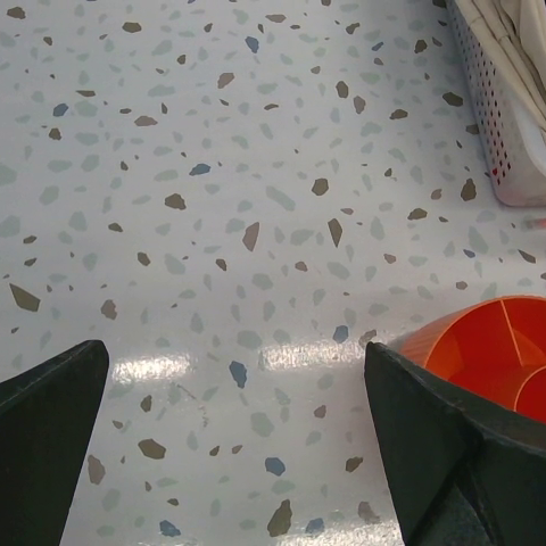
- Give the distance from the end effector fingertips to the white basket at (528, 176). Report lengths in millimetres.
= 305
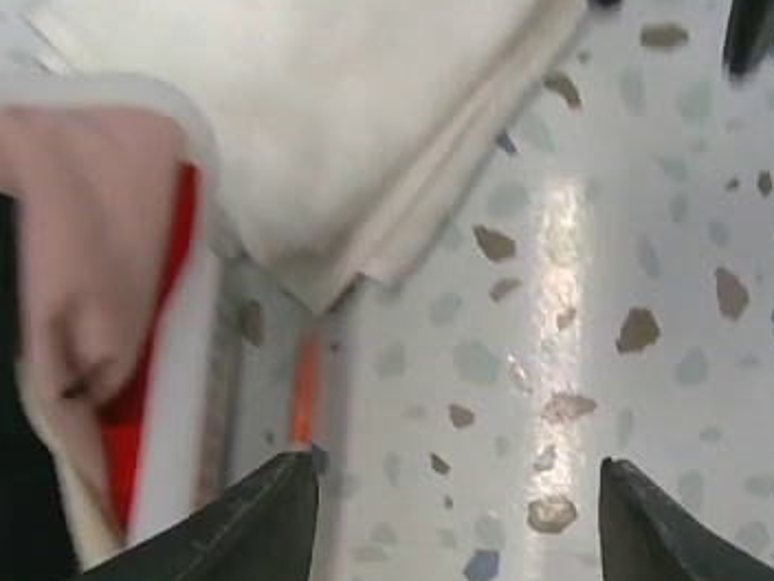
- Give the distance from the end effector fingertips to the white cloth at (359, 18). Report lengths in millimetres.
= 262
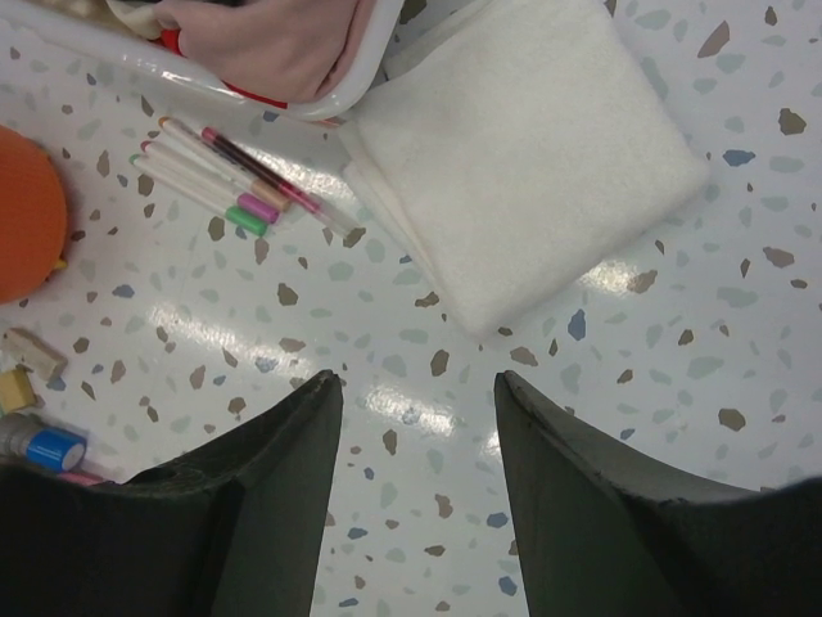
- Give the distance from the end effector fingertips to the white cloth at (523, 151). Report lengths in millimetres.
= 228
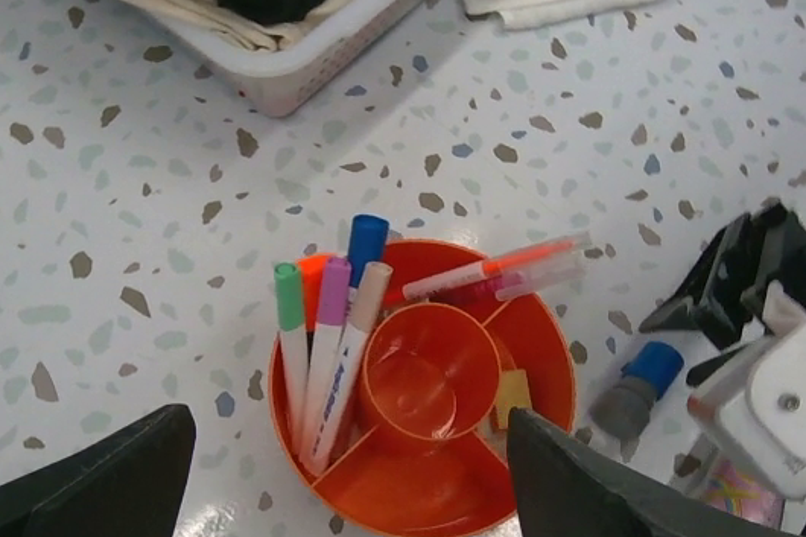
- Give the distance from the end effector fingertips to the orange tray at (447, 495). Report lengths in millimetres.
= 214
